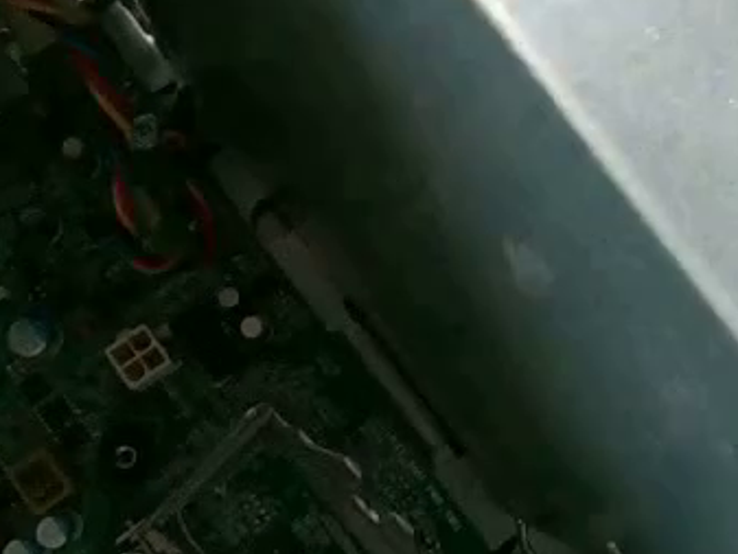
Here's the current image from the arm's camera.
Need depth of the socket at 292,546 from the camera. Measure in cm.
It's about 18.3 cm away.
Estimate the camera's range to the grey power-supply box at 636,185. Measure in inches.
Somewhere near 2.1 in.
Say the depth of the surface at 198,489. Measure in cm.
18.3 cm, roughly.
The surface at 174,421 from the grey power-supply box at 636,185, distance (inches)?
Approximately 5.8 in.
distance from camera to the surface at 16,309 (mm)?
186 mm, roughly.
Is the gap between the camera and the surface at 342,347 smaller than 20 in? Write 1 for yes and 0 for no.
1
